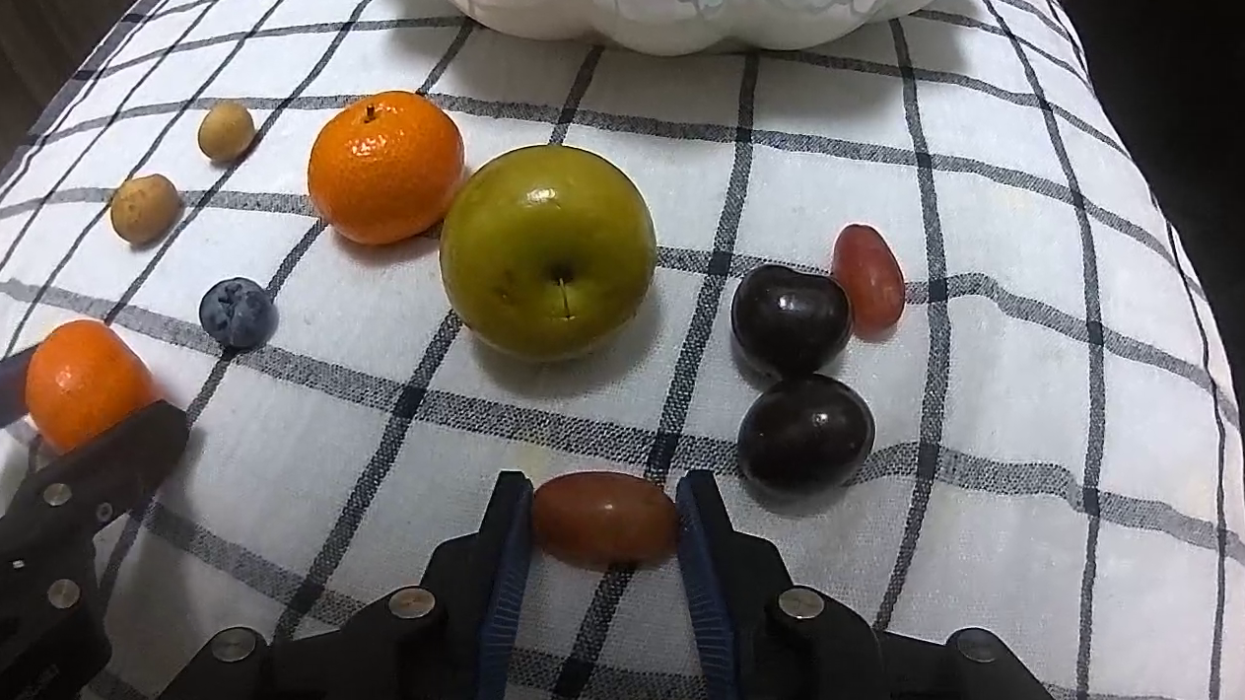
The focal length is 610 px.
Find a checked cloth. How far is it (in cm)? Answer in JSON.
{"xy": [1048, 490], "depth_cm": 11.7}
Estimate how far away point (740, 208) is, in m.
0.170
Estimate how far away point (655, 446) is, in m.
0.135
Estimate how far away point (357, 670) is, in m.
0.060
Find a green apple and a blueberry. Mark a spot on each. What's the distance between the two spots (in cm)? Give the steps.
Green apple: at (549, 241), depth ~ 11.8 cm
Blueberry: at (238, 312), depth ~ 14.5 cm
Gap in the image plane ~ 9.0 cm
Depth gap = 14.5 - 11.8 = 2.7 cm
Distance = sqrt(gap in the image plane**2 + depth gap**2) = sqrt(9.0**2 + 2.7**2) = 9.4 cm
